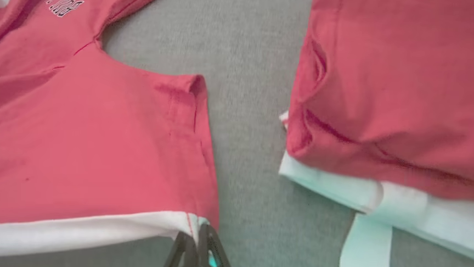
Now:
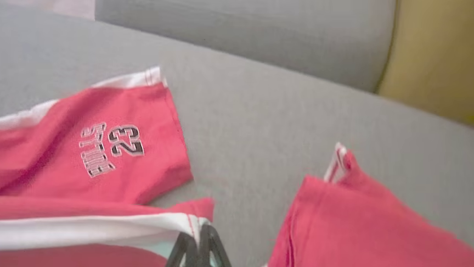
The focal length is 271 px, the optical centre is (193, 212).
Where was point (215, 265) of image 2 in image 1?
on the gripper
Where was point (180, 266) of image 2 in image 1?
on the gripper
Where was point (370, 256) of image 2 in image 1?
[427, 47]
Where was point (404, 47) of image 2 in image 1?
out of view
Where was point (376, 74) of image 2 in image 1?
out of view
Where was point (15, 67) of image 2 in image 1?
out of view
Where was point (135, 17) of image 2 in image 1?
out of view
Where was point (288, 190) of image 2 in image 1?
[300, 29]
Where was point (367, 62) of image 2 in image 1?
out of view
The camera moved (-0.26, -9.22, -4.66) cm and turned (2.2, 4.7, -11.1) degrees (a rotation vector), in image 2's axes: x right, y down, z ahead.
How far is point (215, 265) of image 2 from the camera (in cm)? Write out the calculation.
Same point in image 1: it moves with the camera, so can't triangulate
Depth ≈ 8.7 cm
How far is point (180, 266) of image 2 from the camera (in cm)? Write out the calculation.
Same point in image 1: it moves with the camera, so can't triangulate
Depth ≈ 8.7 cm
